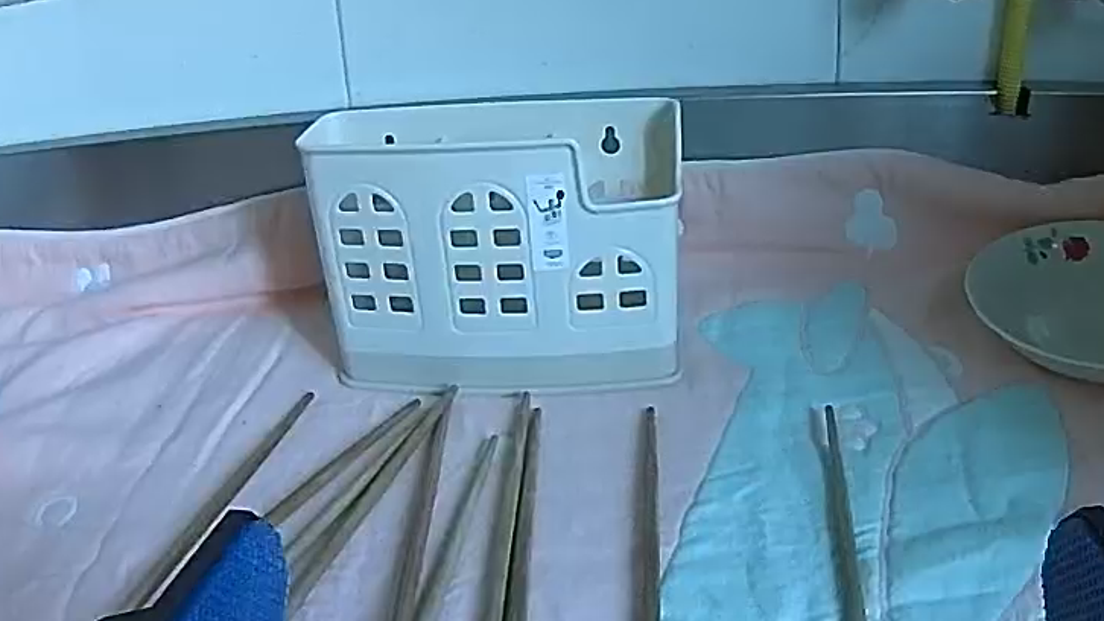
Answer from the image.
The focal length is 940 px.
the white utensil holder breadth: 0.189 m
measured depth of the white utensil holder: 0.462 m
